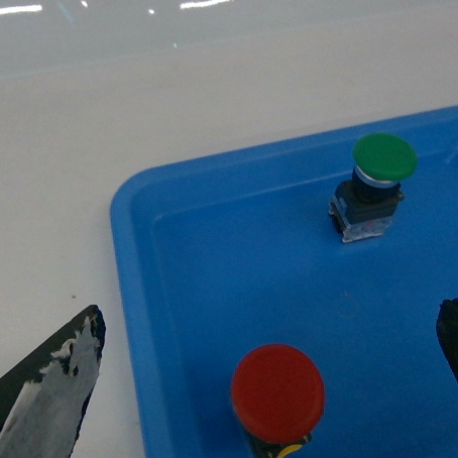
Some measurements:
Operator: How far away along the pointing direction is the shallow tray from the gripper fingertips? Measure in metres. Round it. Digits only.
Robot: 0.14
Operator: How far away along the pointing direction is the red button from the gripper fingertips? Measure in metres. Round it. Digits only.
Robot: 0.03
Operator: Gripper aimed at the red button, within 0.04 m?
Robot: no
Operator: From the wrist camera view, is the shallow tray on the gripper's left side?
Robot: yes
